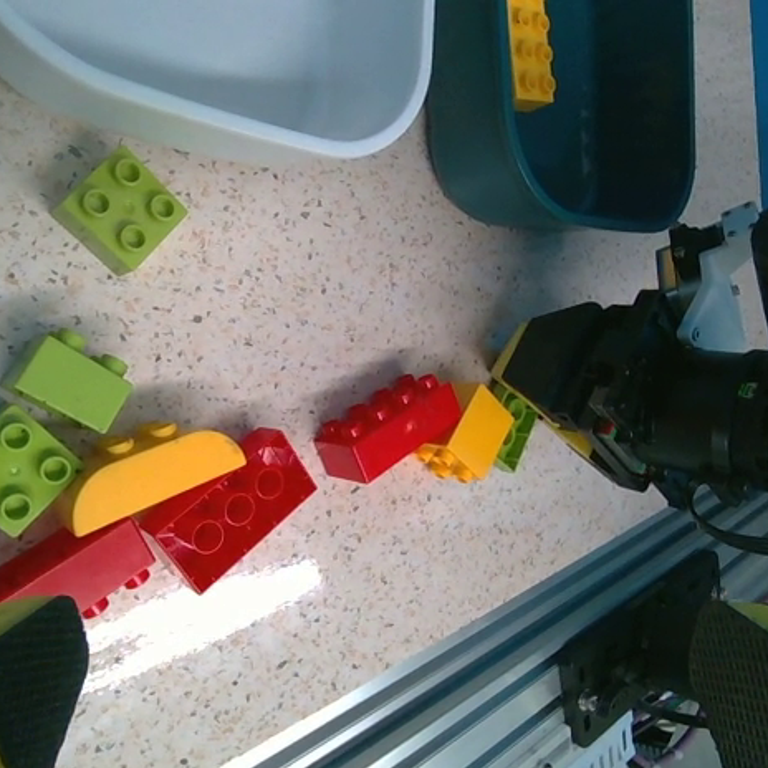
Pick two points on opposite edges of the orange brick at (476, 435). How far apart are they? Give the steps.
Real size ≈ 4.6 cm
Edge pixels: (443, 475), (502, 406)
Size in pixels = √((502 - 443)² + (475 - 406)²) = 91 px
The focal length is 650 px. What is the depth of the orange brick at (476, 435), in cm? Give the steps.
Depth = focal length × real size / size in pixels = 650 × 4.6 / 91 = 32.9 cm
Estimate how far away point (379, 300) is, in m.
0.32
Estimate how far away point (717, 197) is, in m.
0.53
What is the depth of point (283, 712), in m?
0.29
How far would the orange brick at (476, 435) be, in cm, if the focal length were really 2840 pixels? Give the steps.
Depth = focal length × real size / size in pixels = 2840 × 4.6 / 91 = 143.6 cm
